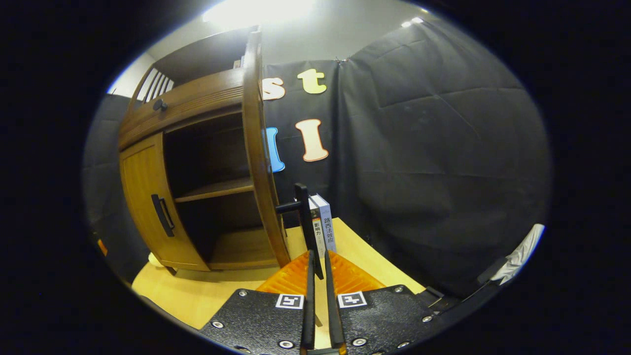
> Tell me the distance between point (251, 237) and point (251, 155). In inches, please. Just the number.
22.0
> As seen in the photo, which lies farther from the camera: point (431, 189) or point (394, 151)?
point (394, 151)
> Between point (394, 151) and point (431, 189), how far is it? In inches, please. Just the number.
9.9
> For point (250, 107) and point (394, 258), whose distance to the camera is larger?
point (394, 258)
> Who is nearer to the camera, point (251, 237) or point (337, 113)?
point (251, 237)
